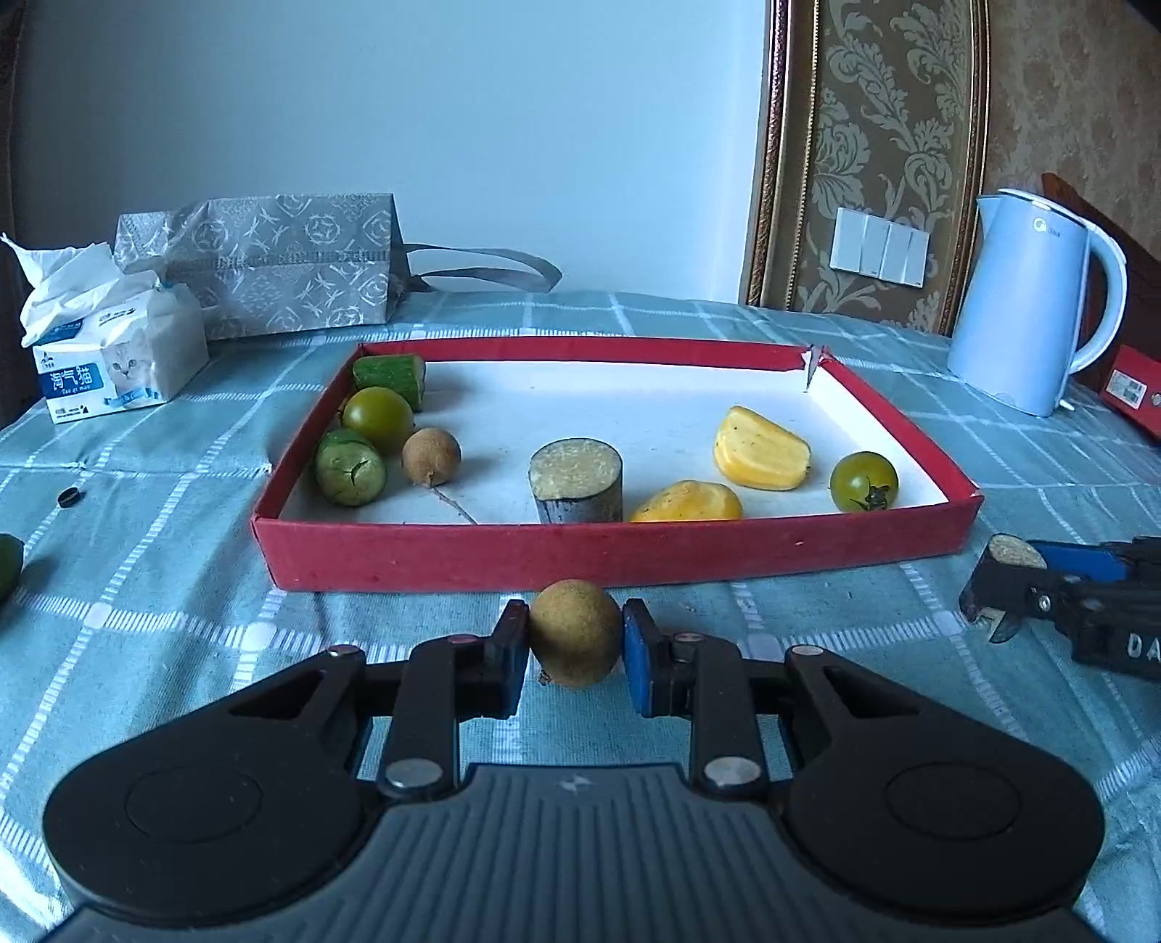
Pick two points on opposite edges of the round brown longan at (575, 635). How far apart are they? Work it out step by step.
True size ≈ 2.8 cm
Opposite edges: (575, 579), (575, 688)
Size in the image = 688 − 579 = 109 px
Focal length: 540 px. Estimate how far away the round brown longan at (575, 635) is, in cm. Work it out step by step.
Distance = focal length × true size ÷ size in the image = 540 × 2.8 ÷ 109 = 13.9 cm
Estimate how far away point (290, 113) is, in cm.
54.6
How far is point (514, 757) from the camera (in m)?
0.140
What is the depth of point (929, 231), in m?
0.628
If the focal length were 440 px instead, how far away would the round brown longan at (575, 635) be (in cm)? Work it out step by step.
Distance = focal length × true size ÷ size in the image = 440 × 2.8 ÷ 109 = 11.3 cm
